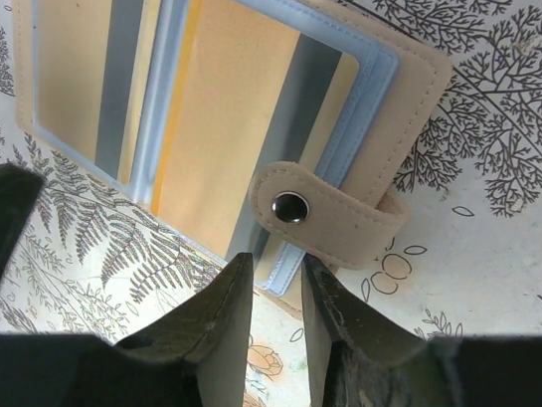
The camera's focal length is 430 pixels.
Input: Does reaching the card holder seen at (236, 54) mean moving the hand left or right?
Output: left
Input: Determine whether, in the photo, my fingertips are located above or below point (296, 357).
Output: above
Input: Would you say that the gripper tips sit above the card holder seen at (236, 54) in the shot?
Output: no
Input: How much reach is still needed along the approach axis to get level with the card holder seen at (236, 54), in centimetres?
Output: 3.3 centimetres
